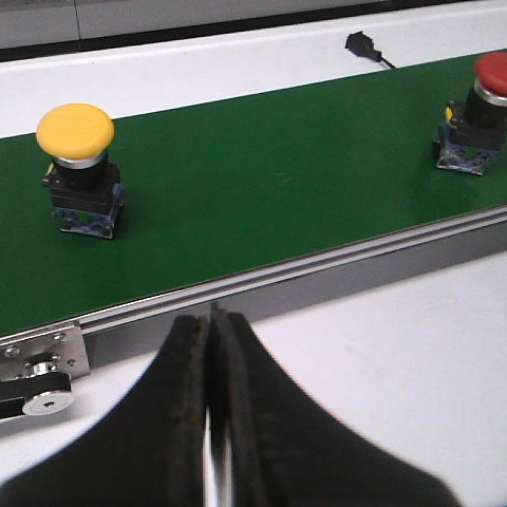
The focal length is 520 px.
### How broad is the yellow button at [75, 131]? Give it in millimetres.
My estimate is 37 mm.

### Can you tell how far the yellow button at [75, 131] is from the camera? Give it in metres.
I'd say 0.256 m.

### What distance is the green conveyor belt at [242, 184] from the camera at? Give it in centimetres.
Around 34.6 cm.

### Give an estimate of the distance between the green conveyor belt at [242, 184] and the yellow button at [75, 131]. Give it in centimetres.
My estimate is 12.7 cm.

